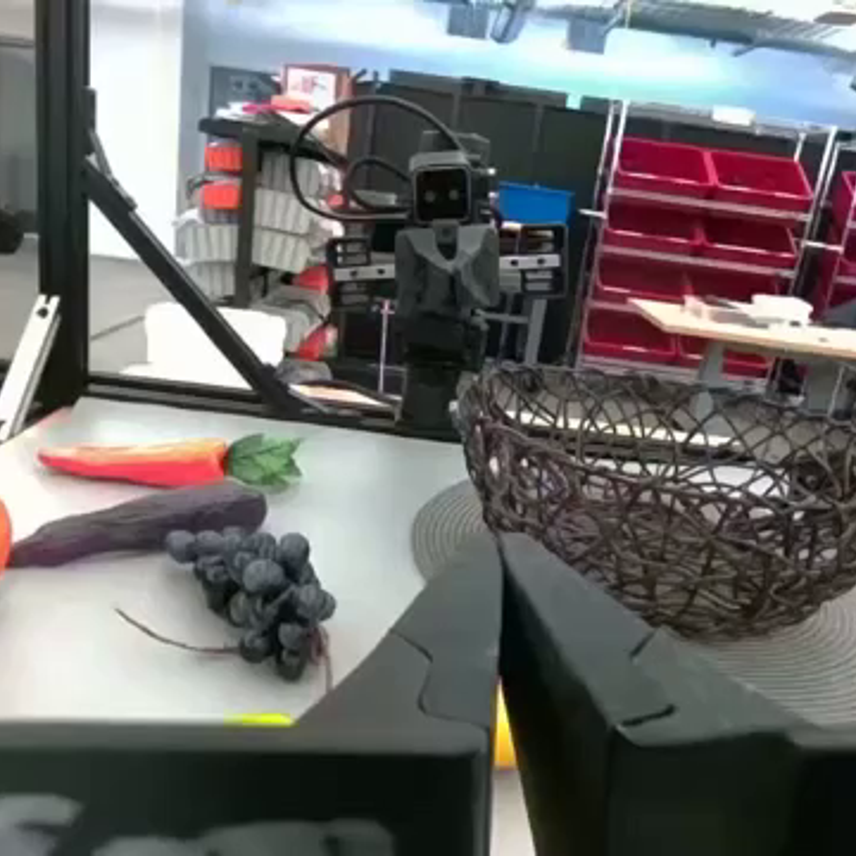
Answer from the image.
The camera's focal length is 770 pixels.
[request] From the gripper's fingertips, what is the position of the slim dark purple eggplant, in inches? Axes: x right, y down, z forward.
[reply] -7.4, 1.6, 14.4
